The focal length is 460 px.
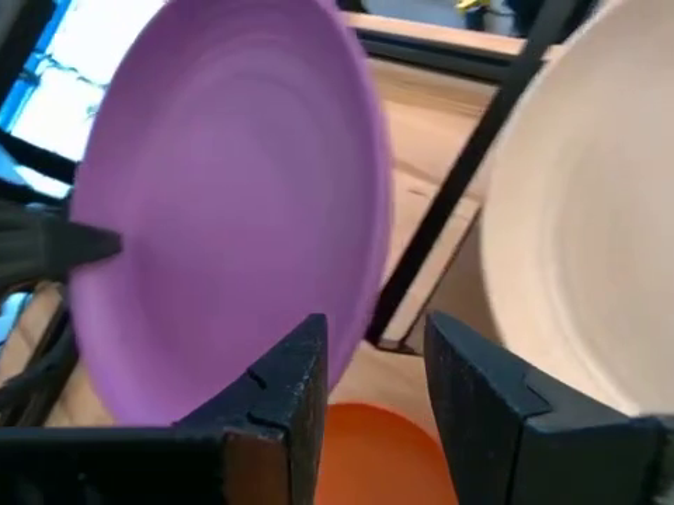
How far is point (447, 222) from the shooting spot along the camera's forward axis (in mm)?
181

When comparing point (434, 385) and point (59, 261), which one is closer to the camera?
point (434, 385)

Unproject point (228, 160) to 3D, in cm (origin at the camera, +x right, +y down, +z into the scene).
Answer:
(-5.0, -4.2, 20.8)

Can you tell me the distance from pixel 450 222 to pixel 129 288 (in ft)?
0.558

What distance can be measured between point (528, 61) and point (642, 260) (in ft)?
0.290

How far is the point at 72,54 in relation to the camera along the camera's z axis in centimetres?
274.9

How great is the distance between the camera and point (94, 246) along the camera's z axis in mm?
238

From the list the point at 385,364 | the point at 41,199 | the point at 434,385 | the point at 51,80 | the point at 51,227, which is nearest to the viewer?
the point at 434,385

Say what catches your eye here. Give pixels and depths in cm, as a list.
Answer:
- beige plate (633, 239): 17.4 cm

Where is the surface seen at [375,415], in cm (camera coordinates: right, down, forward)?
(2.9, 12.2, 33.8)

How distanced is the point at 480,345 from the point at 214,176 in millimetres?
163

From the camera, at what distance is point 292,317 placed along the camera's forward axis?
0.173 m

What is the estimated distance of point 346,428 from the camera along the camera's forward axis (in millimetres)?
354

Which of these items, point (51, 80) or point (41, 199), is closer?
point (41, 199)

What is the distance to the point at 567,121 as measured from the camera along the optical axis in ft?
0.597

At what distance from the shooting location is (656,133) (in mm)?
180

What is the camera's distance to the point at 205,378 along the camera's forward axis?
198 millimetres

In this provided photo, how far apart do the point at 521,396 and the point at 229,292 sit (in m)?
0.154
